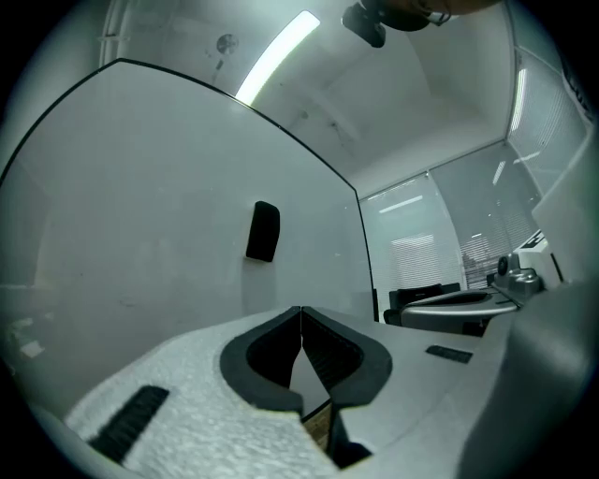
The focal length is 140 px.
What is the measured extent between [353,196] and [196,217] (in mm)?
739

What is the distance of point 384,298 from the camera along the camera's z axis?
1.55 metres

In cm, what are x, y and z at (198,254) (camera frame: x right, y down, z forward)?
(-15.2, 2.3, 18.6)

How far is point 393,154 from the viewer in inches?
65.69

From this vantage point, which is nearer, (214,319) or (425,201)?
(214,319)

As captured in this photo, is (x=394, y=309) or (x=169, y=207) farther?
(x=394, y=309)

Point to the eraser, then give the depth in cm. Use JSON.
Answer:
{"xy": [263, 231], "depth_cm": 24.7}

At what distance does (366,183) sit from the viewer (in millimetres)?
1983

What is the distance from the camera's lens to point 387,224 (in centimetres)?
167.3

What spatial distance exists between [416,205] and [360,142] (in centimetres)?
147.7

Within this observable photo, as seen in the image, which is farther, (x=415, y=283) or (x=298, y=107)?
(x=298, y=107)

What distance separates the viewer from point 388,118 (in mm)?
1670

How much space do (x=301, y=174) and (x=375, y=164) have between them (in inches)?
82.22

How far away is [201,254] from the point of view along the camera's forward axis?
0.19 m

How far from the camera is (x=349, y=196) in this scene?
0.69m

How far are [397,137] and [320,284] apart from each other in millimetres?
2508

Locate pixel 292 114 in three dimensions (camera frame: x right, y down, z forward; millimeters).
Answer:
(-113, -1910, 1755)

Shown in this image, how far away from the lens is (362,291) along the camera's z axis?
53.7 centimetres
